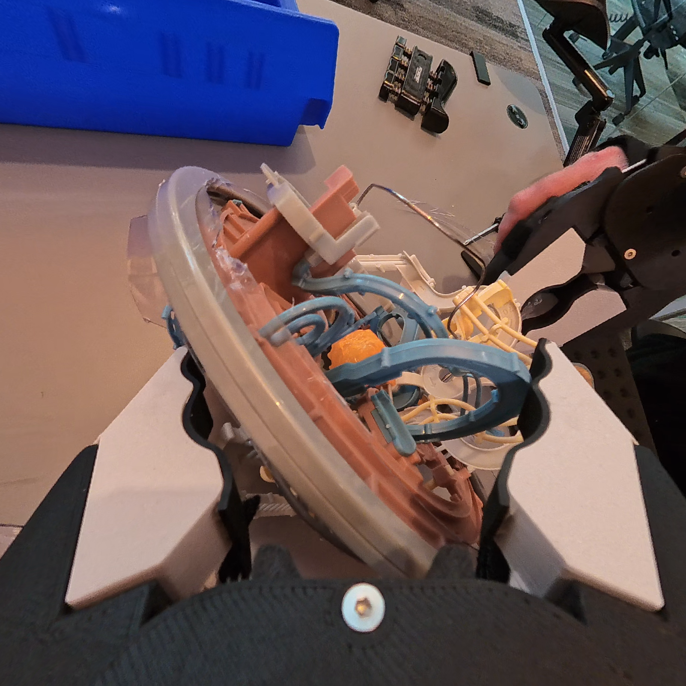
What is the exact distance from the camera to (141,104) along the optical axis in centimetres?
24.1

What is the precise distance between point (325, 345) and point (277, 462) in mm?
47

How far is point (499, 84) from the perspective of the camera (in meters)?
0.460

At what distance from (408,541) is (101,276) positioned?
23.7 cm

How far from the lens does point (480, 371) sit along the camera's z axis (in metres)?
0.102

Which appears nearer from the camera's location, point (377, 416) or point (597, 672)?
point (597, 672)

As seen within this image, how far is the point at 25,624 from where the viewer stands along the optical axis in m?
0.051

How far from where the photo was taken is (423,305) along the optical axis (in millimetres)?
126

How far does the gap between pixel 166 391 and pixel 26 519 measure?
0.499ft

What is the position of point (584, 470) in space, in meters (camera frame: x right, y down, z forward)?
(0.052, 0.028, 0.069)

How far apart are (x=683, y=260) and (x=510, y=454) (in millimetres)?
200

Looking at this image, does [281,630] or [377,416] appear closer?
[281,630]

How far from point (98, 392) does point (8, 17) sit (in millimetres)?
180

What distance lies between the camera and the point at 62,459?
19.0 cm

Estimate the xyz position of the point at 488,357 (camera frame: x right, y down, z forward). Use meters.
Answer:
(0.043, 0.005, 0.099)

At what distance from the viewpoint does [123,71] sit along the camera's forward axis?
8.57 inches

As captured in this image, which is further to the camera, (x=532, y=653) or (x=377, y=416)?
(x=377, y=416)

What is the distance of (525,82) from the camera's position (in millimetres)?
486

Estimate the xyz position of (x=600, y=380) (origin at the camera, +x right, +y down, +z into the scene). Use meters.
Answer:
(0.260, 0.039, 0.326)

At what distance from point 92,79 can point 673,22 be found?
11.478 ft

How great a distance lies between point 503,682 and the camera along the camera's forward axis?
0.124 ft
